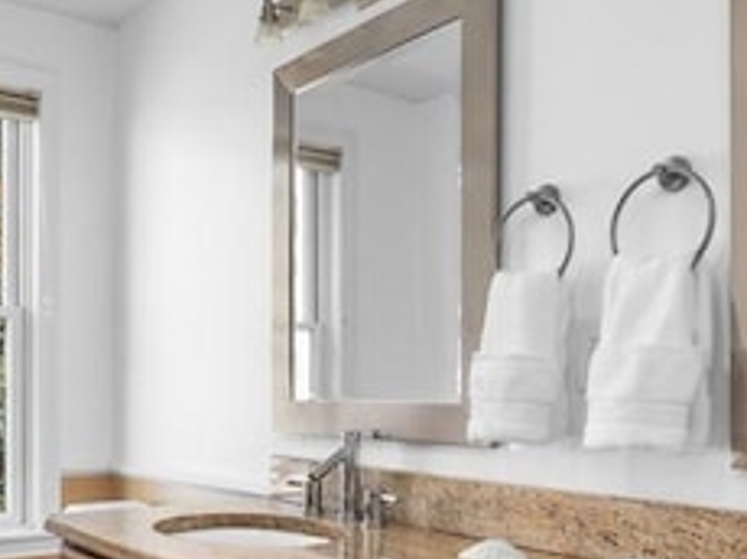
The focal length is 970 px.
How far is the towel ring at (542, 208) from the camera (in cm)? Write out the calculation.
Edges: (556, 185), (556, 277)
Real size ≈ 16.2 cm
Size in pixels = 277 - 185 = 92 px
Distance = focal length * real size / size in pixels = 970 * 16.2 / 92 = 170.8 cm
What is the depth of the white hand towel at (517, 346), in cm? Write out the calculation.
Edges: (519, 269), (516, 442)
Real size ≈ 29.5 cm
Size in pixels = sqrt((519 - 516)^2 + (442 - 269)^2) = 173 px
Distance = focal length * real size / size in pixels = 970 * 29.5 / 173 = 165.4 cm
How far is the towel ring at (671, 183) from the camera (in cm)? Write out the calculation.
Edges: (691, 162), (692, 264)
Real size ≈ 15.5 cm
Size in pixels = sqrt((692 - 691)^2 + (264 - 162)^2) = 102 px
Distance = focal length * real size / size in pixels = 970 * 15.5 / 102 = 147.4 cm
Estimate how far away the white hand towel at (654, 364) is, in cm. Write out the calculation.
Edges: (655, 257), (643, 449)
Real size ≈ 28.4 cm
Size in pixels = sqrt((655 - 643)^2 + (449 - 257)^2) = 192 px
Distance = focal length * real size / size in pixels = 970 * 28.4 / 192 = 143.5 cm
